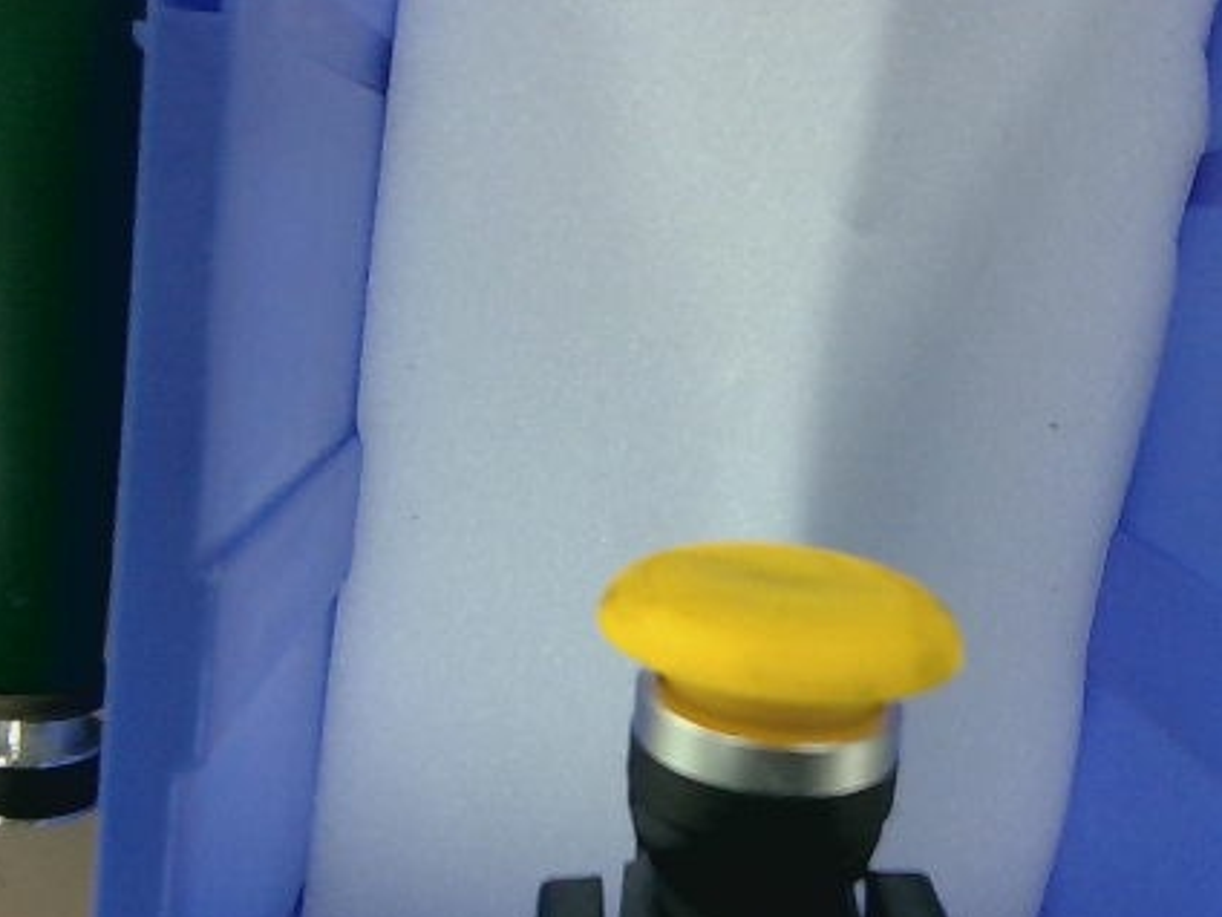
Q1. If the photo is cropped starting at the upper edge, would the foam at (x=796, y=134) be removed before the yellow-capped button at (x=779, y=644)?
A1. yes

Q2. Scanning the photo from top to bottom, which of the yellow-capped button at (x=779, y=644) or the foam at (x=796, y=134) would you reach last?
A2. the yellow-capped button

